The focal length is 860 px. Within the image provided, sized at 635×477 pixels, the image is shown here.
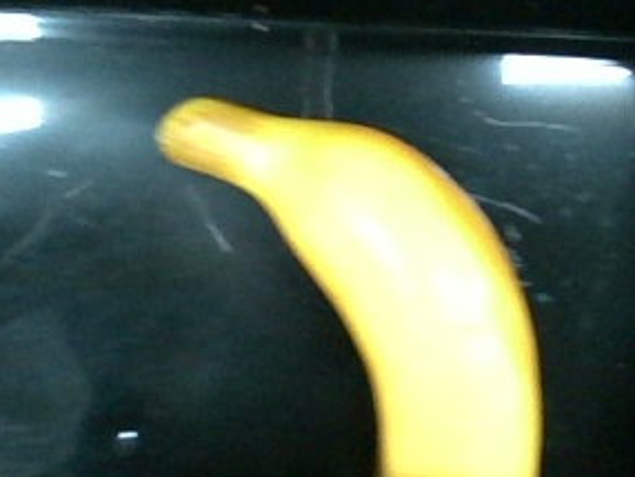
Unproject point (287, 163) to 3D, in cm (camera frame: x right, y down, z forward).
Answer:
(-0.7, -1.7, 18.9)

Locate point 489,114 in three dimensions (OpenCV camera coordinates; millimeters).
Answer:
(42, -30, 211)

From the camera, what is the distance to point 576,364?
8.53 inches

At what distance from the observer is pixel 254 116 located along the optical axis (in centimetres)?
20.1

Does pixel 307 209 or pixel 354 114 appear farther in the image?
pixel 354 114

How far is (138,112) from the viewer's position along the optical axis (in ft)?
0.697

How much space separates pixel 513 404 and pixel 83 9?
13.7 centimetres

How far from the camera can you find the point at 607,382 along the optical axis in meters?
0.217

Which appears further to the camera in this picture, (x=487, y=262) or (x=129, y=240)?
(x=129, y=240)

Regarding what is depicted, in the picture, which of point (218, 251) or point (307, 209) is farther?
point (218, 251)

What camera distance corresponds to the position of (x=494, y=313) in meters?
0.177

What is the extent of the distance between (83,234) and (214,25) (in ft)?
0.200

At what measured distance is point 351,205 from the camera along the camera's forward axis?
0.600ft

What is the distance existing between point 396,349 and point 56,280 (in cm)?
9.1

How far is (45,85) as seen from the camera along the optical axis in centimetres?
21.2

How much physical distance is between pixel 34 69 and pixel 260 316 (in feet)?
0.270

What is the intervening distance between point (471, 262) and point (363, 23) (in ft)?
0.225

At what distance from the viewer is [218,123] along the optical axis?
0.199 metres

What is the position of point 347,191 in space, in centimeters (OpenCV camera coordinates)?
(0.6, -1.0, 18.3)

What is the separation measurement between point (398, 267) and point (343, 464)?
67 mm

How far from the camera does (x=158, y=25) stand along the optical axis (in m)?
0.211
